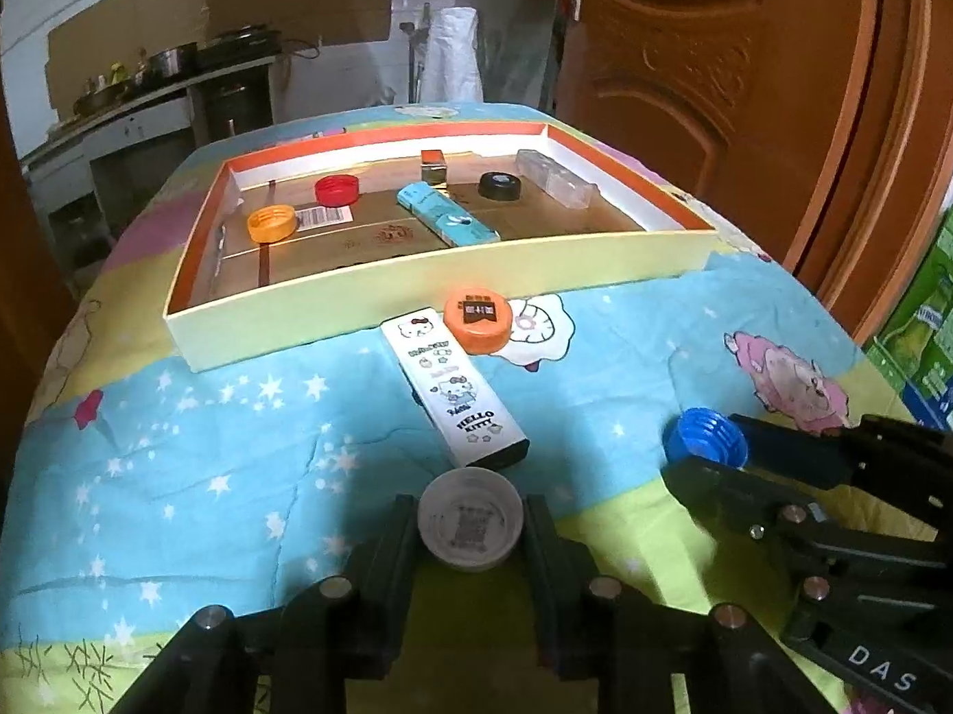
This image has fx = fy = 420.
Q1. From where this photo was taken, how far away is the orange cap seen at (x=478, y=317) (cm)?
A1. 17.2 cm

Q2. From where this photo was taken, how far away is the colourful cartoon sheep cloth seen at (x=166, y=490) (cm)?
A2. 12.2 cm

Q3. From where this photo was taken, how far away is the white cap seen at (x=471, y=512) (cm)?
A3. 11.7 cm

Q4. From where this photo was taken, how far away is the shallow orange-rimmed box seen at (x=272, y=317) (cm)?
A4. 15.5 cm

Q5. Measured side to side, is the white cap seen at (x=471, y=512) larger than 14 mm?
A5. yes

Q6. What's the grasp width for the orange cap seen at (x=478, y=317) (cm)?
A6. 2.8 cm

